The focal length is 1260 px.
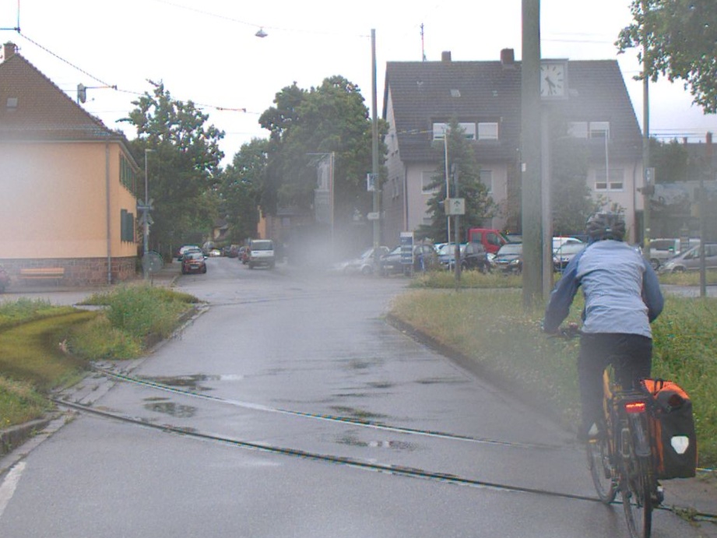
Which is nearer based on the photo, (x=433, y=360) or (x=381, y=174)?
(x=433, y=360)

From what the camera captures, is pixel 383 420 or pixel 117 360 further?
pixel 117 360

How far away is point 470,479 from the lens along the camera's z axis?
27.2 ft

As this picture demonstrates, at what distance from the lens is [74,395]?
43.1ft

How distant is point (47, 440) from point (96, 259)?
50.7 metres

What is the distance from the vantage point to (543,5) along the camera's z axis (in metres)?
19.4

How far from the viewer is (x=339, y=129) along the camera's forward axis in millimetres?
77925

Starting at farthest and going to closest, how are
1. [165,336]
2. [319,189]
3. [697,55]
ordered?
[319,189] → [697,55] → [165,336]

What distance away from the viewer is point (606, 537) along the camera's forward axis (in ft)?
19.7

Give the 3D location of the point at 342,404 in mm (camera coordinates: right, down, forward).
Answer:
(-161, 1280, 12498)

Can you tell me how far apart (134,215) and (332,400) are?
63039 mm

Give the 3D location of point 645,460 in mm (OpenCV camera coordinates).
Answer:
(1366, 869, 6041)

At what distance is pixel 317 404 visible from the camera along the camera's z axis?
12393mm

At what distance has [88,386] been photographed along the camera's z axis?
555 inches

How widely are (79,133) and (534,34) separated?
43481mm

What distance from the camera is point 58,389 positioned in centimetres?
1386

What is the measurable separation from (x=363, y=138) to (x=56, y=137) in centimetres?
2400

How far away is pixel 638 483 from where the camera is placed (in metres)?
6.11

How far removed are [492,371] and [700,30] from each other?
1720cm

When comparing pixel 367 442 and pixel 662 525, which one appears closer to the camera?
pixel 662 525

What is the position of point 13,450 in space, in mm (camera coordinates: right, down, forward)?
(-2606, 1306, 9446)

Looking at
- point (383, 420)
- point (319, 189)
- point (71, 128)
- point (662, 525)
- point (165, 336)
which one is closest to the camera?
point (662, 525)

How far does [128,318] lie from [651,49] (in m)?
14.8
